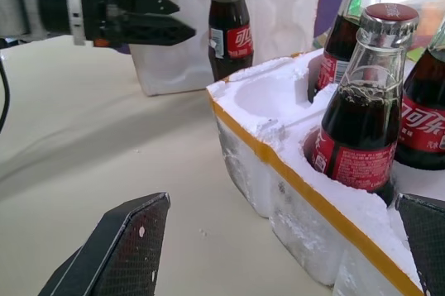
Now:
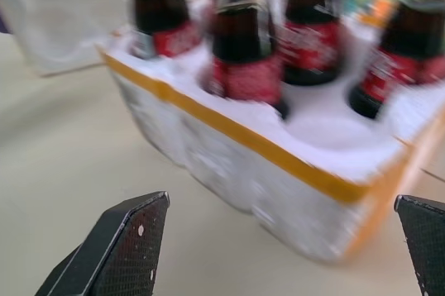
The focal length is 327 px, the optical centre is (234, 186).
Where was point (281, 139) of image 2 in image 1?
[389, 247]
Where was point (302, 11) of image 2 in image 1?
[431, 94]
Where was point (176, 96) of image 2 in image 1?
[279, 163]
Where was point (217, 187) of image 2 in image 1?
[300, 254]
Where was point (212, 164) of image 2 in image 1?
[299, 233]
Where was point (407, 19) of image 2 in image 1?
out of view
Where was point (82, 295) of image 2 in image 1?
on the gripper
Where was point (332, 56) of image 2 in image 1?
out of view
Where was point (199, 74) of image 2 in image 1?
[305, 142]
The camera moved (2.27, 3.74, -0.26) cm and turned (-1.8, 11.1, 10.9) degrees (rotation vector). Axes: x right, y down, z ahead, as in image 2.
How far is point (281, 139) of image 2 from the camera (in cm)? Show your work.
Match in image 1: (389, 247)
Lens distortion: small
Without the rotation = (389, 247) rotated by (1.8, -11.1, -10.9) degrees = (324, 210)
Shift in y = 210 - 139 = 71 px
Pixels from centre = 210 - 186 = 24 px
Depth = (focal length * move down - pixels from centre * move ahead) / shift = (327 * 3.74 - 24 * (-0.26)) / 71 = (1222.98 - (-6.24)) / 71 = 1229.22 / 71 = 17.3 cm
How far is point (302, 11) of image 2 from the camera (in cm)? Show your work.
Match in image 1: (431, 94)
Lens distortion: small
Without the rotation = (431, 94) rotated by (1.8, -11.1, -10.9) degrees = (335, 64)
Shift in y = 64 - 11 = 53 px
Pixels from centre = 64 - 186 = -122 px
Depth = (focal length * move down - pixels from centre * move ahead) / shift = (327 * 3.74 - (-122) * (-0.26)) / 53 = (1222.98 - 31.72) / 53 = 1191.26 / 53 = 22.5 cm
